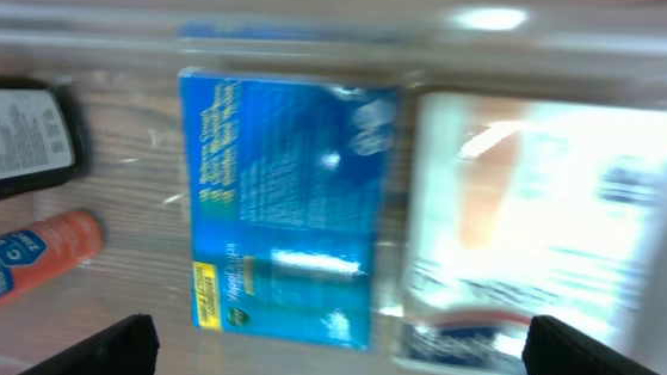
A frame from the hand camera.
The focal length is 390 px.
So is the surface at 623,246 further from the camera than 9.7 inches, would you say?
no
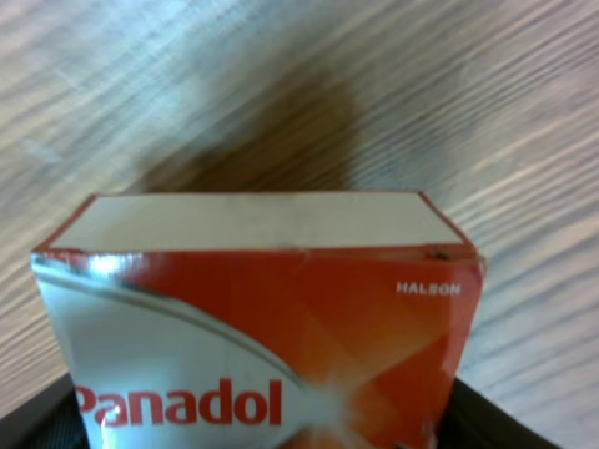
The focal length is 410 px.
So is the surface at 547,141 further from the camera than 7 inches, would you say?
no
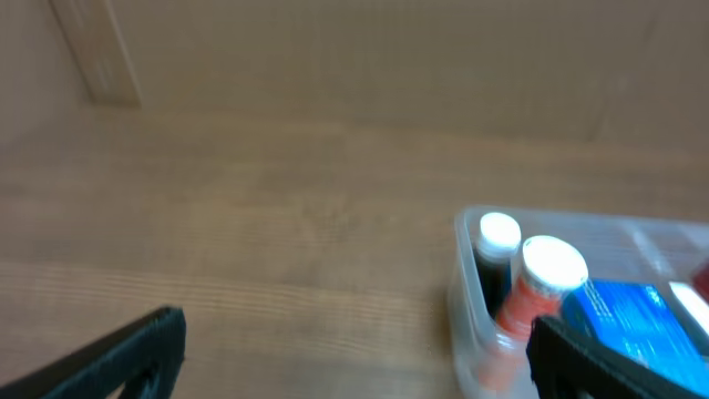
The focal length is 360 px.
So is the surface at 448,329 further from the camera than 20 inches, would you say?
no
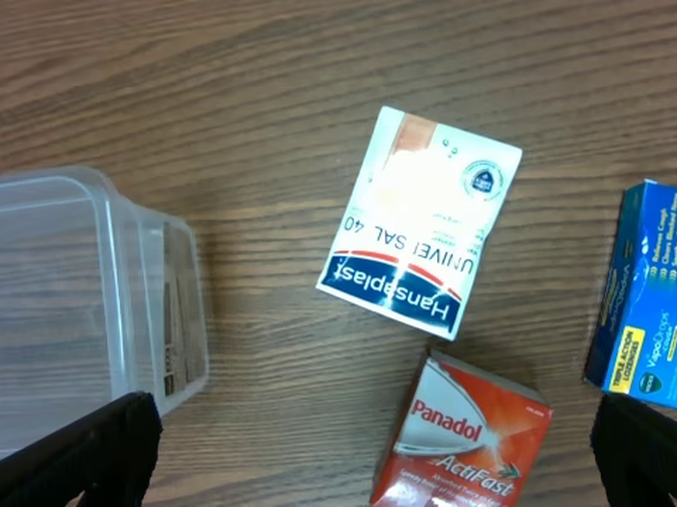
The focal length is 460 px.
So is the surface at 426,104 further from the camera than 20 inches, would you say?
no
